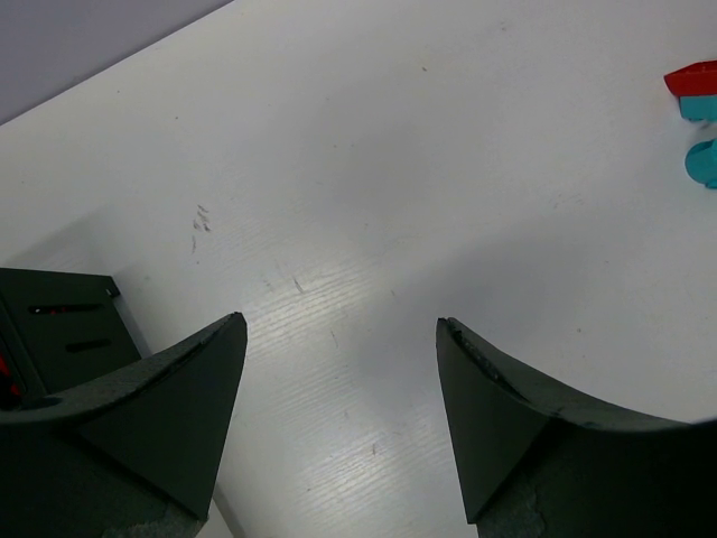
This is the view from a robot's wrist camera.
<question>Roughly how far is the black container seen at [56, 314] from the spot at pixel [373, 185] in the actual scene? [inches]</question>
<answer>about 10.4 inches</answer>
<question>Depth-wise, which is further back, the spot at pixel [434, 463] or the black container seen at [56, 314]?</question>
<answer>the spot at pixel [434, 463]</answer>
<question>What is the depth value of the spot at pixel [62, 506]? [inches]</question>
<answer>about 2.5 inches</answer>
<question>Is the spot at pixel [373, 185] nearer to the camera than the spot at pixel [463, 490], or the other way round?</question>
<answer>the spot at pixel [463, 490]</answer>
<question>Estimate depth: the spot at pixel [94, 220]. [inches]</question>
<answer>about 15.8 inches</answer>
